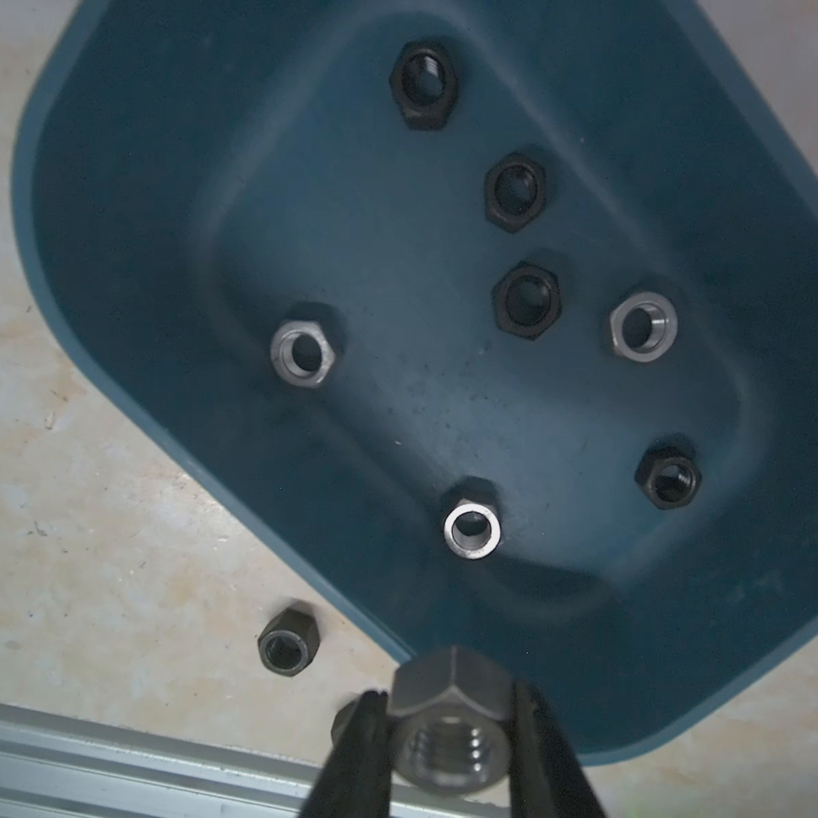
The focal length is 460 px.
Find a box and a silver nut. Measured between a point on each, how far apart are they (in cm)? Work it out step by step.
Box: at (798, 356), depth ≈ 15.1 cm
Silver nut: at (447, 741), depth ≈ 9.4 cm
Gap across the image ≈ 14.2 cm
Depth gap = 15.1 - 9.4 = 5.7 cm
Total distance = sqrt(gap across the image^2 + depth gap^2) = sqrt(14.2^2 + 5.7^2) = 15.3 cm
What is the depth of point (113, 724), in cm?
23.6
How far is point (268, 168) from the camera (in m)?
0.17
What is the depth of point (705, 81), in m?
0.11
